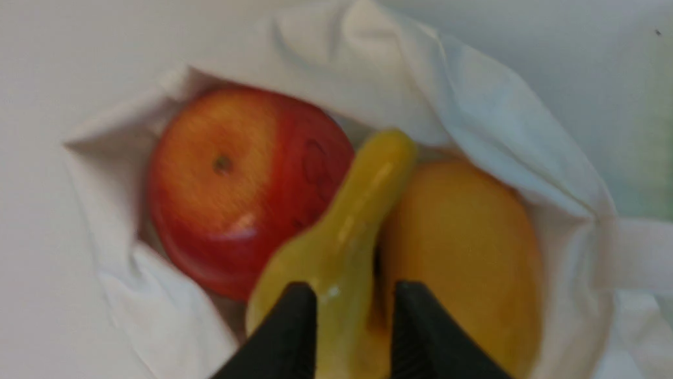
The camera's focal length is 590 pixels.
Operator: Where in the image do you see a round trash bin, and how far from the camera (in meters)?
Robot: no round trash bin in this image
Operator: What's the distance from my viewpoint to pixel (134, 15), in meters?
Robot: 0.354 meters
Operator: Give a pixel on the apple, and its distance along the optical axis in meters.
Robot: (237, 185), 0.201 meters
